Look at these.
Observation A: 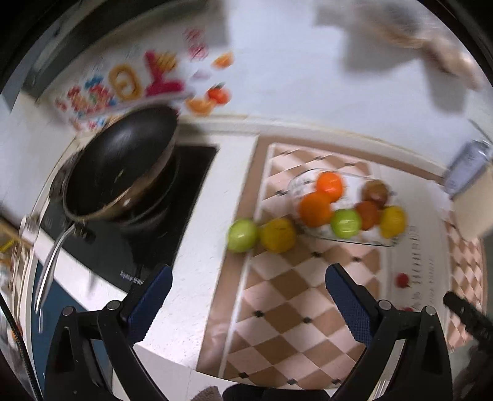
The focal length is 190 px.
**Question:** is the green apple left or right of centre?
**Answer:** Right.

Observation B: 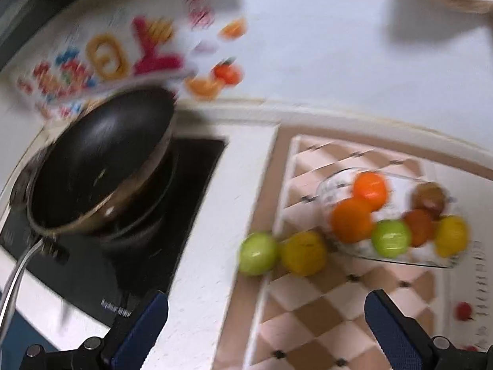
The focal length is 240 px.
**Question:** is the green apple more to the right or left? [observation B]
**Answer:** Right.

